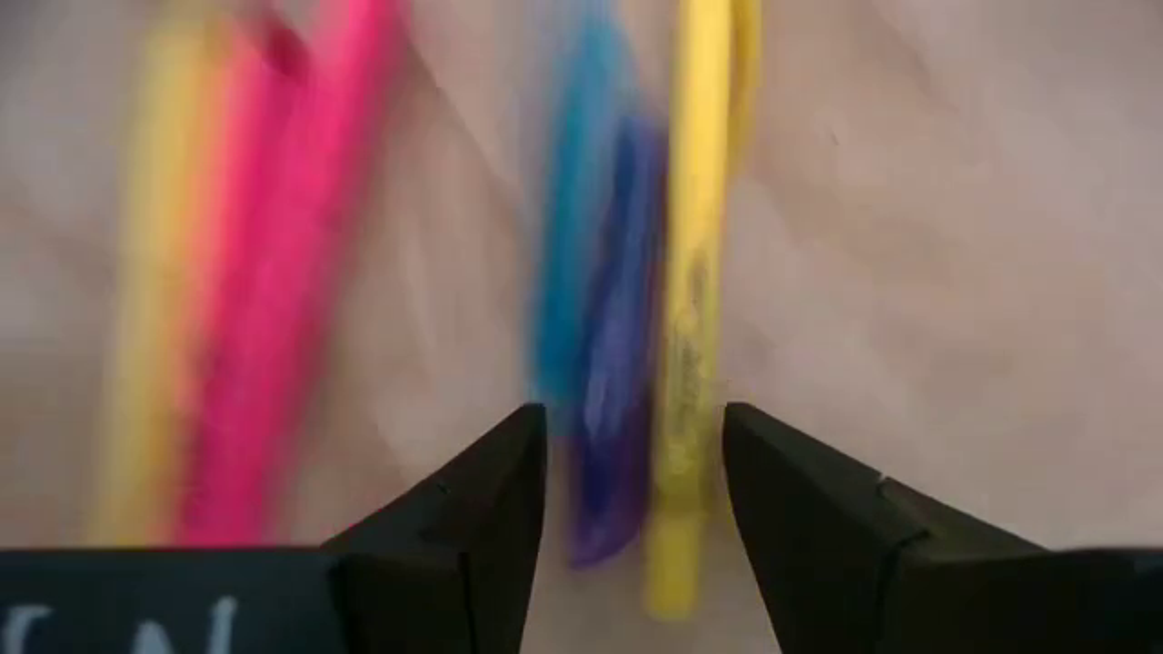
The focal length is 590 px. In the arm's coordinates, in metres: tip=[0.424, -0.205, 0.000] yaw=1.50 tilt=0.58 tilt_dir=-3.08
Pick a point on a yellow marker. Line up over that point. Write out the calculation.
Yellow marker: at (691, 311)
Where the gripper would land: (640, 435)
Gap right in the image ≈ 0.009 m
Gap up in the image ≈ 0.022 m
Image right, in the arm's axes = (cos(yaw), sin(yaw)) = (cos(1.50), sin(1.50)) = (0.071, 0.997)
Image up, in the arm's axes = (-sin(yaw), cos(yaw)) = (-0.997, 0.071)
Move = gap right × image right + gap up × image up = 0.009 × (0.071, 0.997) + 0.022 × (-0.997, 0.071) = (-0.021, 0.011) m
New position = tip + move = (0.424, -0.205) + (-0.021, 0.011) = (0.403, -0.194) m
Distance to move = √((-0.021)² + 0.011²) = 0.024 m
Lined up before moving (within 0.02 m)? 0.024 ≥ 0.02, so no
